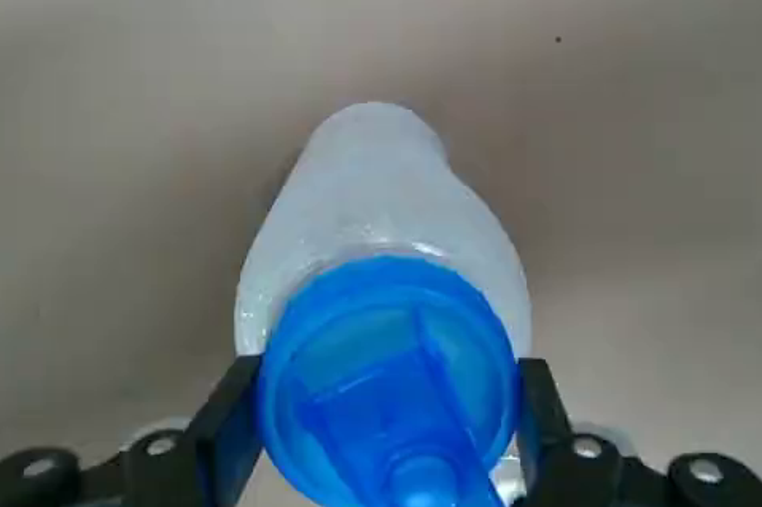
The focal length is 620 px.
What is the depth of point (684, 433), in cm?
45.1
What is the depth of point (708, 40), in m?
0.371
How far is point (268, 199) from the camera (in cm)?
40.7
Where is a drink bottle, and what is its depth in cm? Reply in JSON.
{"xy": [374, 208], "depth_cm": 17.3}
